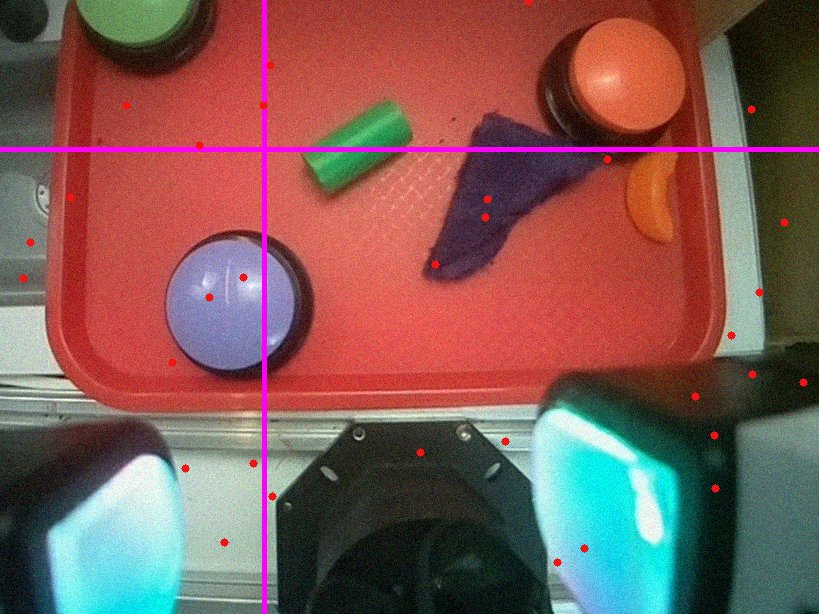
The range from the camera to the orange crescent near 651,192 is 32cm.
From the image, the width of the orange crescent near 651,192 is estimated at 3cm.
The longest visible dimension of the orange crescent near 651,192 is 6cm.
